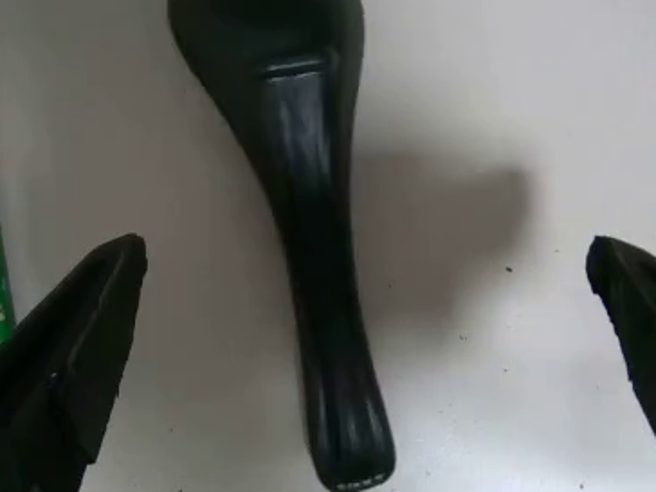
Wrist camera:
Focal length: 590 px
When the surface at [246, 289] and the surface at [321, 127] are compared by distance to the camera, the closer is the surface at [321, 127].
A straight line from the surface at [601, 87] to the surface at [482, 40] would be 1.4 inches long.
The distance from the camera to the surface at [482, 40] is 6.4 inches.
